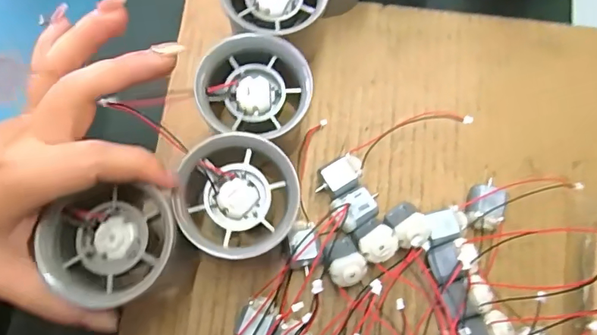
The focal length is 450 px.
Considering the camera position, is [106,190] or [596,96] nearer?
[106,190]

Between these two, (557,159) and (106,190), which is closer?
(106,190)

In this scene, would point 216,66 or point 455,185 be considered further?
point 455,185

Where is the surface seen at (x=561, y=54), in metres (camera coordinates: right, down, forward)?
(0.163, -0.069, 0.283)

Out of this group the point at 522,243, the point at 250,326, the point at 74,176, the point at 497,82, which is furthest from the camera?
the point at 497,82

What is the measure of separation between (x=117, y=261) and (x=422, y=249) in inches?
5.89

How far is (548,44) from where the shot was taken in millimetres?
287

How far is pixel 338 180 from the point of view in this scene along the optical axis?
0.249 m

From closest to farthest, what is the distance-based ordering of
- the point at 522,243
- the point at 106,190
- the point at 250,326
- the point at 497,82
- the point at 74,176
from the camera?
the point at 74,176, the point at 106,190, the point at 250,326, the point at 522,243, the point at 497,82

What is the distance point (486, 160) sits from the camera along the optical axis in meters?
0.270

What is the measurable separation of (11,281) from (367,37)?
23.4 centimetres

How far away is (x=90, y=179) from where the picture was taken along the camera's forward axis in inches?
6.92

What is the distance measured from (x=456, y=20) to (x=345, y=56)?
0.077 m

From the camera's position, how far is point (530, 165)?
0.885 ft

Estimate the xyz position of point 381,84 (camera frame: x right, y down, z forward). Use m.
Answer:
(0.052, -0.051, 0.284)

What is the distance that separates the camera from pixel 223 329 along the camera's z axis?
0.237 meters

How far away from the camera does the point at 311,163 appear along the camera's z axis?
267 millimetres

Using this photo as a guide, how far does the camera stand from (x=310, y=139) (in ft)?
0.882

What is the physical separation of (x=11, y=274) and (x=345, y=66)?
8.14 inches

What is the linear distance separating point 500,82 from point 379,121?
8.0cm

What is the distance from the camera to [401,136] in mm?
273

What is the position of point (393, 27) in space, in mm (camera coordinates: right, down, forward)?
(62, -90, 298)

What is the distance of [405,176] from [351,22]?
10.7 centimetres
